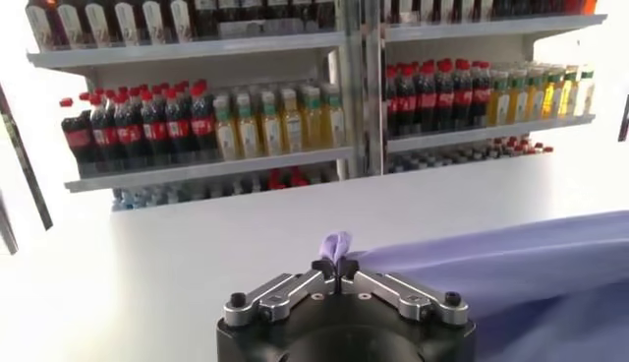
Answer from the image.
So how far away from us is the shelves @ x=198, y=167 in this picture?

The image puts the shelves @ x=198, y=167 at a depth of 100.2 cm.

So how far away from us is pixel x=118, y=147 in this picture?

The image puts pixel x=118, y=147 at a depth of 97.5 cm.

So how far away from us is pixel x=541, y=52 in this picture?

The image puts pixel x=541, y=52 at a depth of 144.7 cm.

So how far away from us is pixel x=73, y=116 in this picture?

The image puts pixel x=73, y=116 at a depth of 95.0 cm.

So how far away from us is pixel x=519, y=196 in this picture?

The image puts pixel x=519, y=196 at a depth of 45.0 cm.

